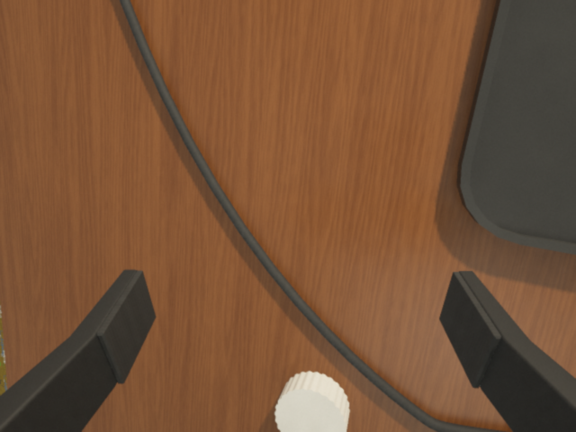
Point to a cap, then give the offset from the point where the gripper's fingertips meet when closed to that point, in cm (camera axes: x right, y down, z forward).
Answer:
(312,405), offset (1.3, 9.6, 10.2)

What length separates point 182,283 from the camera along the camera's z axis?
0.25m

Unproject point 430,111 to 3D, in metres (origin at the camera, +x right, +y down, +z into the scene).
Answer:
(0.079, -0.058, 0.184)

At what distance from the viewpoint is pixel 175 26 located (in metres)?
0.22

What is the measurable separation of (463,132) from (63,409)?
0.20m

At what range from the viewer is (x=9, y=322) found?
1.045 ft

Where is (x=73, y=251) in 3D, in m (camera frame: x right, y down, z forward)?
(-0.180, 0.030, 0.279)

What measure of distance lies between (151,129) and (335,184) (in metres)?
0.14

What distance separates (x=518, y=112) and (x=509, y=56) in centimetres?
2.8

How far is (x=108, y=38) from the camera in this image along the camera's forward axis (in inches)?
9.29

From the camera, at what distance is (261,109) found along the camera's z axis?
212 millimetres

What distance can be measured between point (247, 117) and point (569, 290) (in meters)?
0.21

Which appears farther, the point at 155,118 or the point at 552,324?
the point at 155,118

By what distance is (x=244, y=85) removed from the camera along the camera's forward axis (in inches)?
8.37

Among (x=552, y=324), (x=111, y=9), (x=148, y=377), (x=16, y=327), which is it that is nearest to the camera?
(x=552, y=324)

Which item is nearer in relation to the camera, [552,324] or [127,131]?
[552,324]

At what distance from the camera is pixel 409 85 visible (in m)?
0.18

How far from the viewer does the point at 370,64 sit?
18.9 centimetres
